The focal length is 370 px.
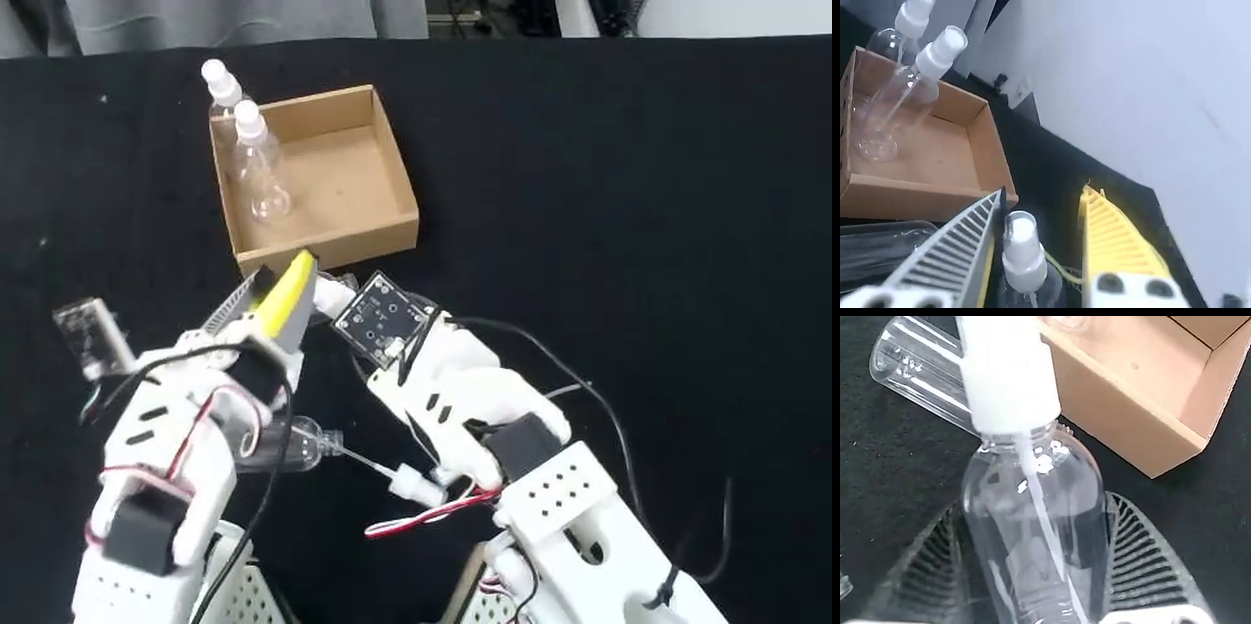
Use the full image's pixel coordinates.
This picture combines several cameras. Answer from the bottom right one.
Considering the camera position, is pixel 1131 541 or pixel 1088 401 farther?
pixel 1088 401

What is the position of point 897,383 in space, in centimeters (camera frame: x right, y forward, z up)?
(-8.2, 20.8, 4.8)

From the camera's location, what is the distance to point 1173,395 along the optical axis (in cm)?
28.4

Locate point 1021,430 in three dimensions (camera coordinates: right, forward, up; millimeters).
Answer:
(-6, 87, 9)

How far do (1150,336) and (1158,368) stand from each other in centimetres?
3.1

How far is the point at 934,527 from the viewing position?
10.8 centimetres

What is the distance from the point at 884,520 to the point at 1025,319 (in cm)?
15.0

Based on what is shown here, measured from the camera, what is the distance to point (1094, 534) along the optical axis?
100 mm

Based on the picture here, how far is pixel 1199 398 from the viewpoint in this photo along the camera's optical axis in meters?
0.262

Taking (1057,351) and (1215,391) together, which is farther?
(1215,391)

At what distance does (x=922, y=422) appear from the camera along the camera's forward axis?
21.8 cm

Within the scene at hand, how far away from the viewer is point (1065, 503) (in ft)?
0.308

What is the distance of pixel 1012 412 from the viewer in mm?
85

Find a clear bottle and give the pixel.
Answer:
[1033,536]

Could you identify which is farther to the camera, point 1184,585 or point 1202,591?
point 1202,591

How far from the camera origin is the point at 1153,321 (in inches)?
12.08

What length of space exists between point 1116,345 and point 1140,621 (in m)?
0.246

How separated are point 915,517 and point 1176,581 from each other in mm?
148
